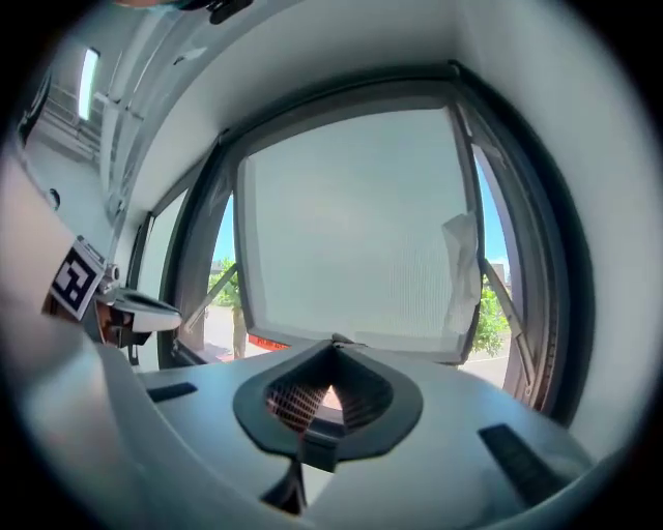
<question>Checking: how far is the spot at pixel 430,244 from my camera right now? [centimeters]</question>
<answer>36.7 centimeters</answer>
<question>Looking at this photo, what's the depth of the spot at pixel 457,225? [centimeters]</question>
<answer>32.0 centimeters</answer>
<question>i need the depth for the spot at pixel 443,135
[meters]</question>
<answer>0.315 meters</answer>
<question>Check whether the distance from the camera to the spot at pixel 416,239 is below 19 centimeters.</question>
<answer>no</answer>
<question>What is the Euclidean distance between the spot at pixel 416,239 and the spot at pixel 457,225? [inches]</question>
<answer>4.3 inches</answer>
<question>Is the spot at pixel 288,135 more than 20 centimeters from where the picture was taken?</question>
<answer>yes</answer>
